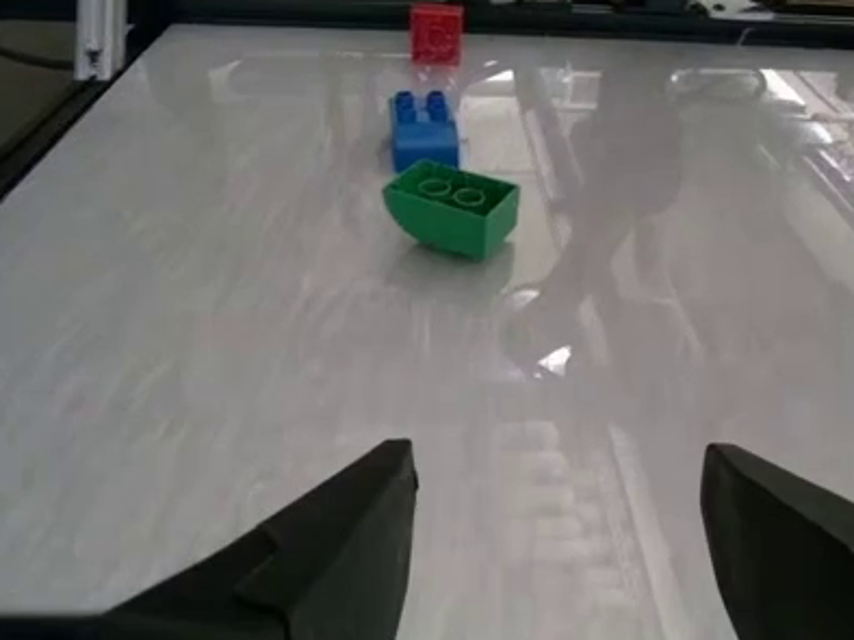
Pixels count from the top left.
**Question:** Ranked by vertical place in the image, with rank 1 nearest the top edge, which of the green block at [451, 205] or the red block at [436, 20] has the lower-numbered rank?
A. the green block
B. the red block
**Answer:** B. the red block

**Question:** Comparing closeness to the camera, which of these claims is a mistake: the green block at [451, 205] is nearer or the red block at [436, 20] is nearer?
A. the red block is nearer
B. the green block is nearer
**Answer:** A. the red block is nearer

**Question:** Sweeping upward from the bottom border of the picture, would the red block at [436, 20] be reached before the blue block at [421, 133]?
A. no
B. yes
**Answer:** A. no

